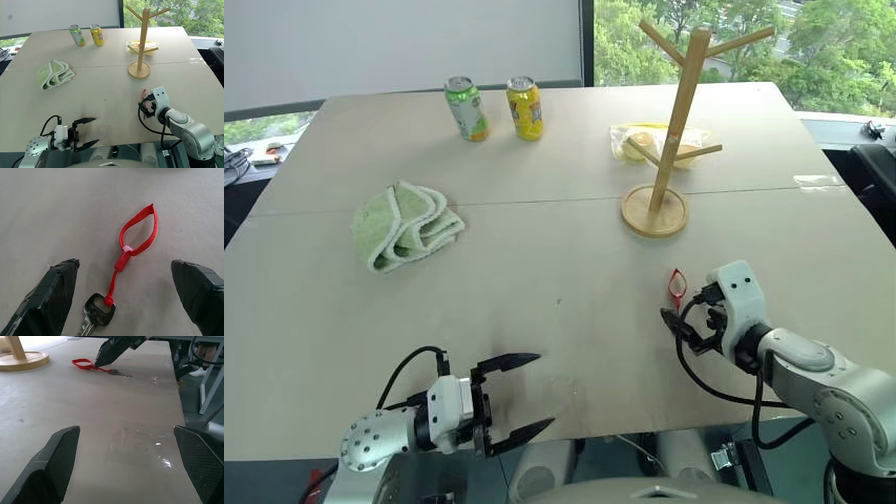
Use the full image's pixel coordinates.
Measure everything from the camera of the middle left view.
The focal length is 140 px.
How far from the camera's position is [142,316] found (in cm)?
10.6

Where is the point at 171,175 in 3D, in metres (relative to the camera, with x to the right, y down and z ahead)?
(0.069, -0.085, 0.152)

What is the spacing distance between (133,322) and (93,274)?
5.0 cm

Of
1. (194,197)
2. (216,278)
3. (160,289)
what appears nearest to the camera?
(216,278)

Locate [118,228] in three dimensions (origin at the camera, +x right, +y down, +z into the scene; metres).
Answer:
(0.008, -0.023, 0.137)

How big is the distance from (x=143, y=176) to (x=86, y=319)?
0.520 feet

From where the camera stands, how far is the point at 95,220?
0.473 feet

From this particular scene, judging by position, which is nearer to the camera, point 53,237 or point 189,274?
point 189,274

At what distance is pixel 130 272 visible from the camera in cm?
11.9

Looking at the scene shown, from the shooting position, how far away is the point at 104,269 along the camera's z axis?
0.406ft

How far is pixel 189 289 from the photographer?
0.077 metres

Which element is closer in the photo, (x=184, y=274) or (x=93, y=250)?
(x=184, y=274)

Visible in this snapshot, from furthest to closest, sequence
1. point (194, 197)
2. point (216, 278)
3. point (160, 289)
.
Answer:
point (194, 197)
point (160, 289)
point (216, 278)

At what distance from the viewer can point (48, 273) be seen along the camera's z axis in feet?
0.239

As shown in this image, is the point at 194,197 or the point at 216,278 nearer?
the point at 216,278

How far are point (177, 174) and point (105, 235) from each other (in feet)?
0.352

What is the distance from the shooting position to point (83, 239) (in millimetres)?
138

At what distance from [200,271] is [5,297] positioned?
158 mm

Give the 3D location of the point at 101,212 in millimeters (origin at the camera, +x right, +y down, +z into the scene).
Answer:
(-10, -42, 147)

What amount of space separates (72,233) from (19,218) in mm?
71

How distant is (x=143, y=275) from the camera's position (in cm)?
11.7

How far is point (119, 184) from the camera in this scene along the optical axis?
0.514 ft

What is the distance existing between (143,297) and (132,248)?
0.144 ft
